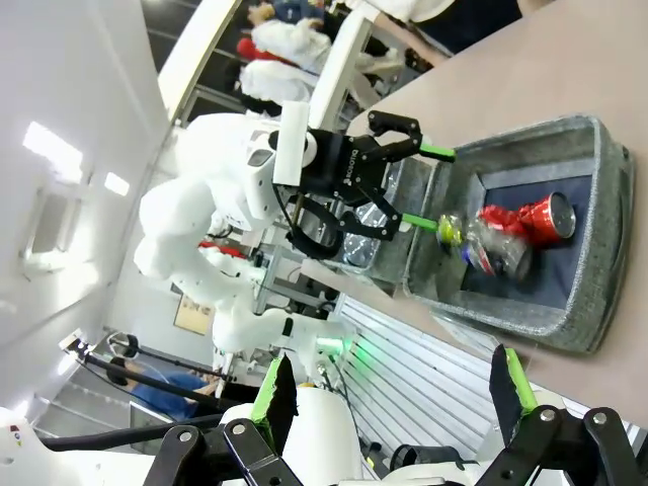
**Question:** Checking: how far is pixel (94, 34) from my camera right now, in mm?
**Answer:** 2087 millimetres

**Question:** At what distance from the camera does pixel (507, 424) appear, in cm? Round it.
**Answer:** 10 centimetres

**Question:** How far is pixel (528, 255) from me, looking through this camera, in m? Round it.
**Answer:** 0.37 metres

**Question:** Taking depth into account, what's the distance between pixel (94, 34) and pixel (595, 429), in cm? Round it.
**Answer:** 319 centimetres

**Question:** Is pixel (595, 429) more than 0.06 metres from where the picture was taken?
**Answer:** yes

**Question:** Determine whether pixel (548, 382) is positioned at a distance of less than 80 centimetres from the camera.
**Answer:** yes

